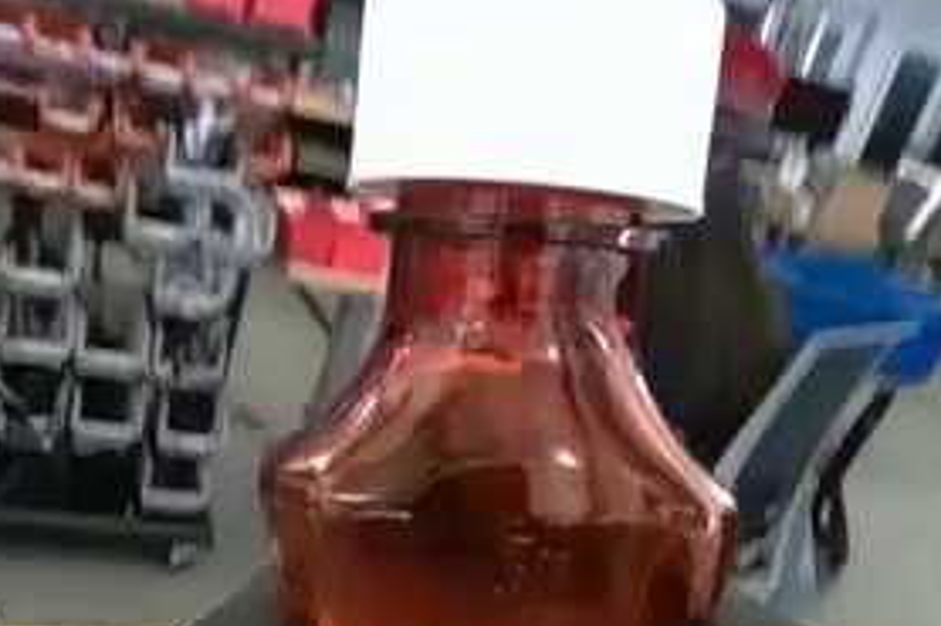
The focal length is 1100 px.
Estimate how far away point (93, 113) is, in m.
2.063
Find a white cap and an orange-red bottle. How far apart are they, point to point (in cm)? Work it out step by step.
White cap: pixel (536, 82), depth ~ 7.9 cm
Orange-red bottle: pixel (506, 620), depth ~ 7.7 cm
Gap in the image plane ~ 3.8 cm
Depth gap = 7.9 - 7.7 = 0.2 cm
Straight-line distance = sqrt(gap in the image plane**2 + depth gap**2) = sqrt(3.8**2 + 0.2**2) = 3.8 cm
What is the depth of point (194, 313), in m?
2.153
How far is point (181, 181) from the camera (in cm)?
208.3
